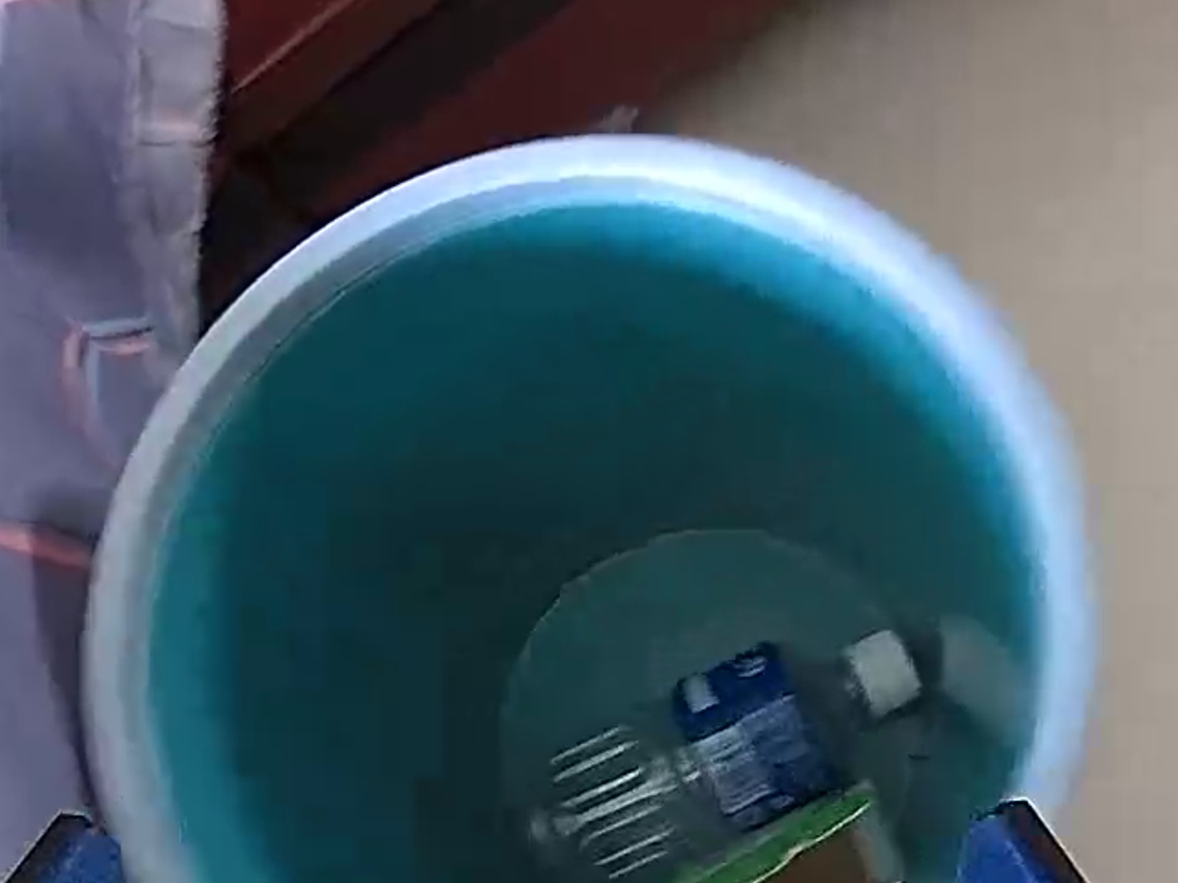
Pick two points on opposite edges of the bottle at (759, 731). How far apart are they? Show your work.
True span ~ 15.9 cm
Edges: (551, 865), (902, 640)
Span in pixels = sqrt((902 - 551)**2 + (865 - 640)**2) = 417 px
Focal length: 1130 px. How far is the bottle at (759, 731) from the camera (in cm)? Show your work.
Distance = focal length * true span / span in pixels = 1130 * 15.9 / 417 = 43.1 cm
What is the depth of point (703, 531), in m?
0.481
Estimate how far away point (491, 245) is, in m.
0.285
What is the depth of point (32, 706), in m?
0.249
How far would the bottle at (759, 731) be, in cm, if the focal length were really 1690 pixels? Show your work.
Distance = focal length * true span / span in pixels = 1690 * 15.9 / 417 = 64.4 cm
